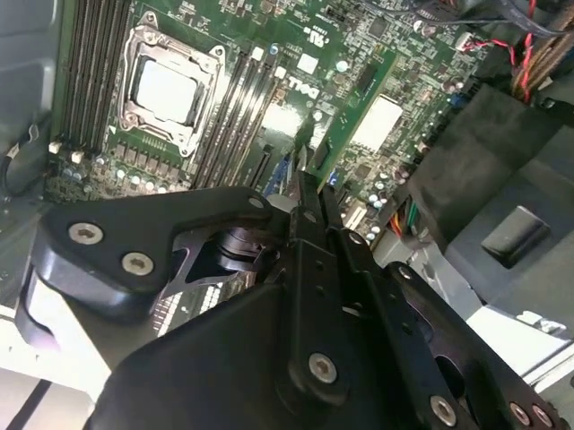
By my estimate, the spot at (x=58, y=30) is 0.27 metres from the camera.
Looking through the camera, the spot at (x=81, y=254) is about 0.07 metres away.
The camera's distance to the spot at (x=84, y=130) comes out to 0.31 metres.
